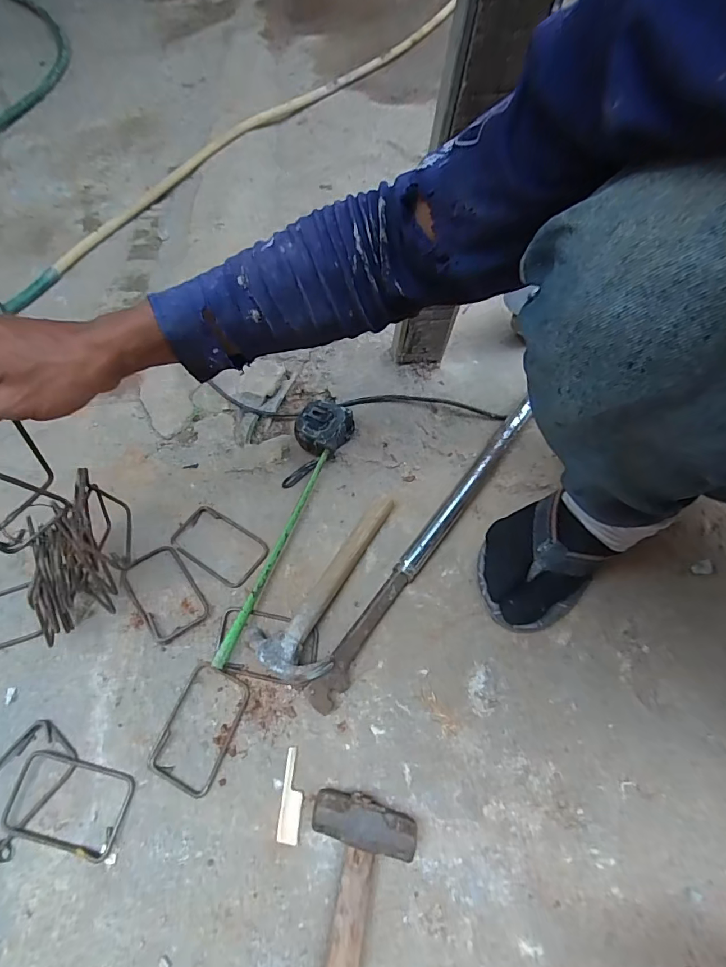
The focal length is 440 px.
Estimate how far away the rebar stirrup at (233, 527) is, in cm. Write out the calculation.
Endpoints: (182, 522), (255, 572)
Physical size ≈ 11.5 cm
Size in the image = √((255 - 182)² + (572 - 522)²) = 88 px
Distance = focal length × physical size / size in the image = 440 × 11.5 / 88 = 57.5 cm
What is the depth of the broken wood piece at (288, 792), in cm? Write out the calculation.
Endpoints: (296, 748), (283, 844)
Physical size ≈ 9.9 cm
Size in the image = √((296 - 283)² + (844 - 748)²) = 97 px
Distance = focal length × physical size / size in the image = 440 × 9.9 / 97 = 44.9 cm
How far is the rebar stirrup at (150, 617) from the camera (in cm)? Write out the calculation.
Endpoints: (139, 556), (187, 633)
Physical size ≈ 11.2 cm
Size in the image = √((187 - 139)² + (633 - 556)²) = 91 px
Distance = focal length × physical size / size in the image = 440 × 11.2 / 91 = 54.2 cm
